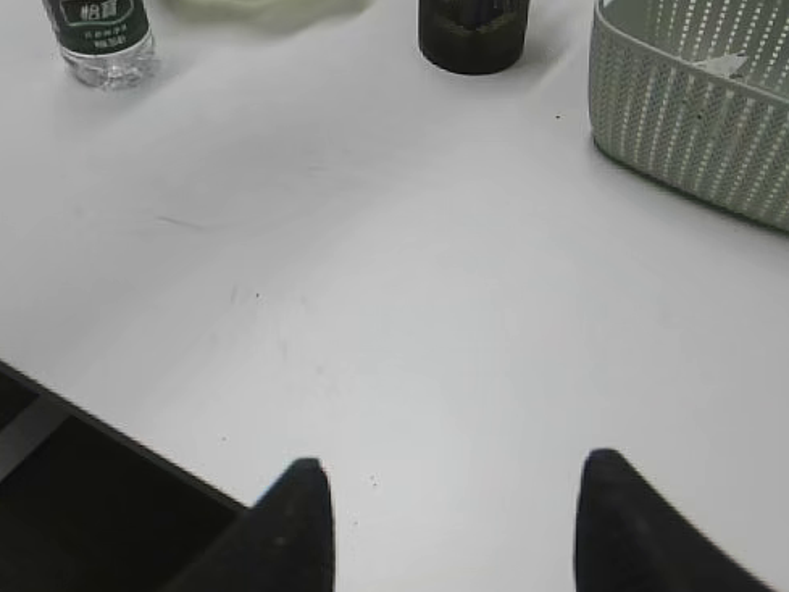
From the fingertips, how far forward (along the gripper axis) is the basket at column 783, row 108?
31.8 centimeters
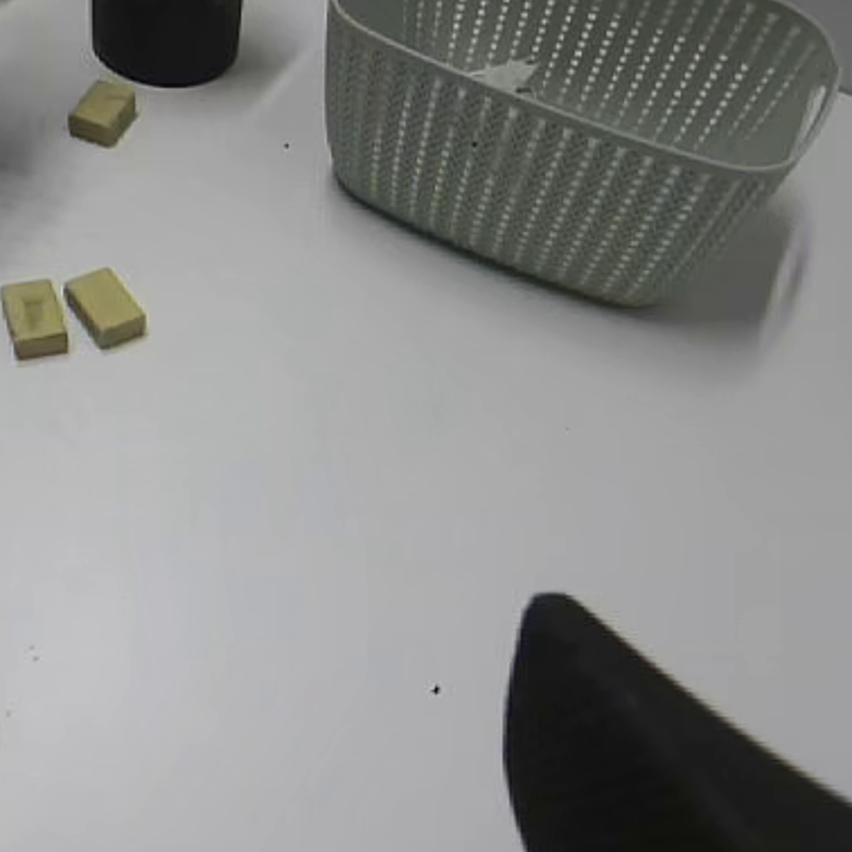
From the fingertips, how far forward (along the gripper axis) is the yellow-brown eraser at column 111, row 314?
33.9 centimeters
